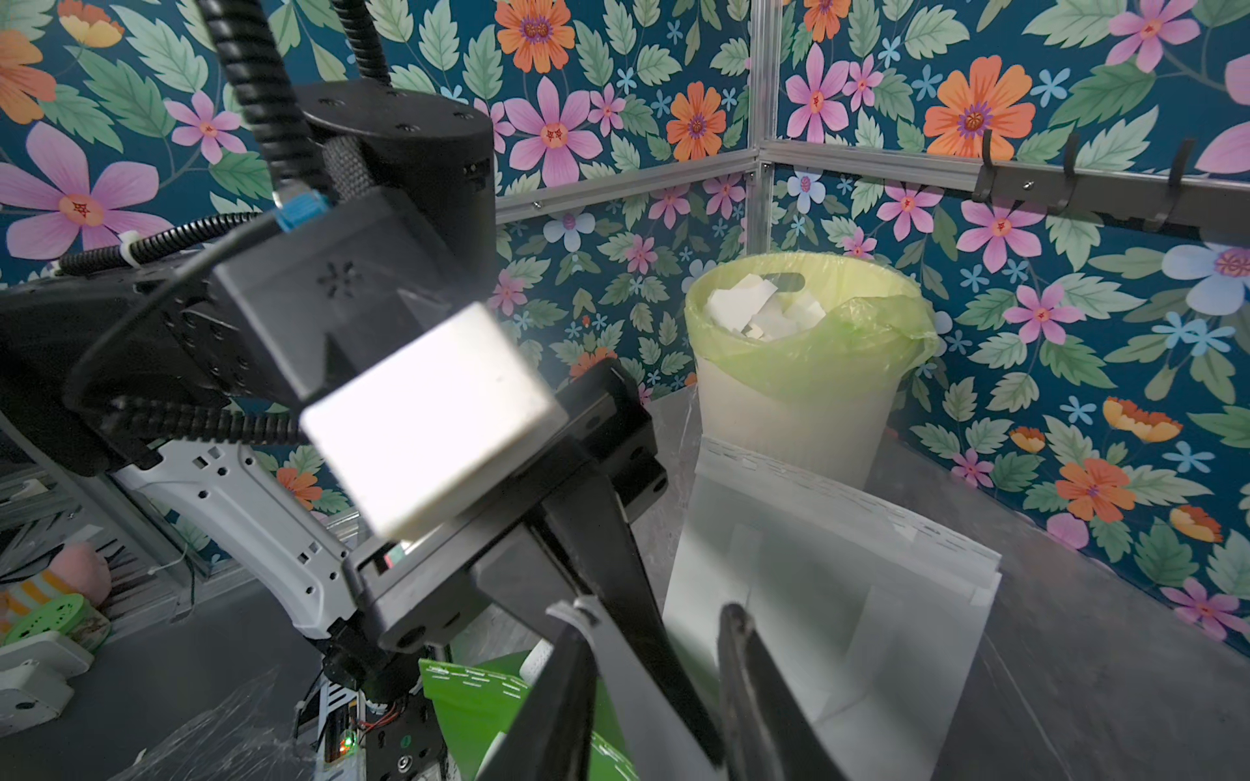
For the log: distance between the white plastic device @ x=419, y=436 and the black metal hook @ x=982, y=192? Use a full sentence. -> The direct distance between the white plastic device @ x=419, y=436 and the black metal hook @ x=982, y=192 works out to 64.3 cm.
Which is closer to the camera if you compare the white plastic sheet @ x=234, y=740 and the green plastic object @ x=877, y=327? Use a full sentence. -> Of the white plastic sheet @ x=234, y=740 and the green plastic object @ x=877, y=327, the camera is closer to the green plastic object.
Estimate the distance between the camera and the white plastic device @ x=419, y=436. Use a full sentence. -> The z-distance from the camera to the white plastic device @ x=419, y=436 is 5.8 cm.
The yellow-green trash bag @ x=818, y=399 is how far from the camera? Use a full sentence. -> The distance from the camera to the yellow-green trash bag @ x=818, y=399 is 42.4 cm.
